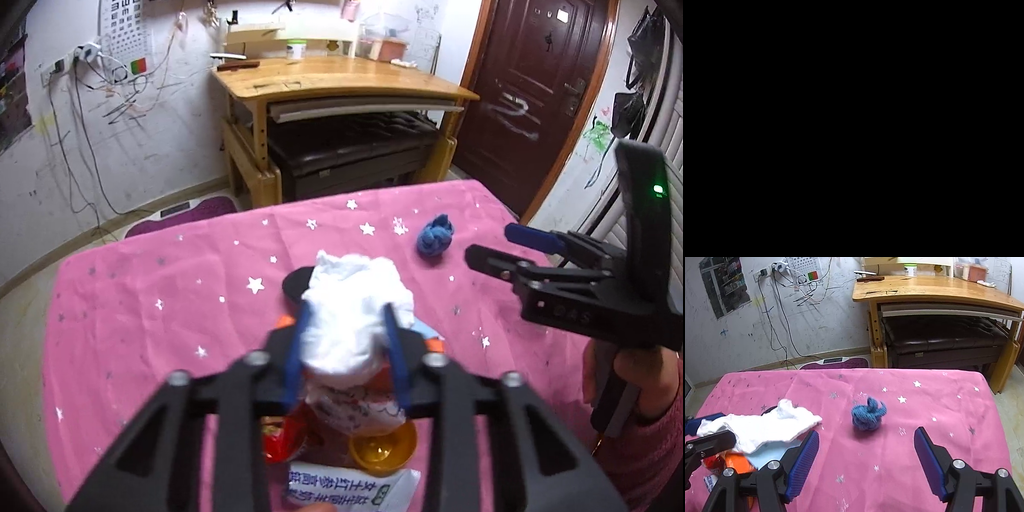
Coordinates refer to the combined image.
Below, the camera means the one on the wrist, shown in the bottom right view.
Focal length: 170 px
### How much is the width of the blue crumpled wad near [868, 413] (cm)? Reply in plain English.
To grasp the blue crumpled wad near [868, 413], the gripper must open about 3.4 centimeters.

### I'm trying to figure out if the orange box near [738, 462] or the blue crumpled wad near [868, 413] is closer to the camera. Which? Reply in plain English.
Comparing how far the orange box near [738, 462] and the blue crumpled wad near [868, 413] are from the camera, the nearer is the orange box.

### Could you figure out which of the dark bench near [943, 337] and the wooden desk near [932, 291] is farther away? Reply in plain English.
Between the dark bench near [943, 337] and the wooden desk near [932, 291], the object deeper in the scene is the dark bench.

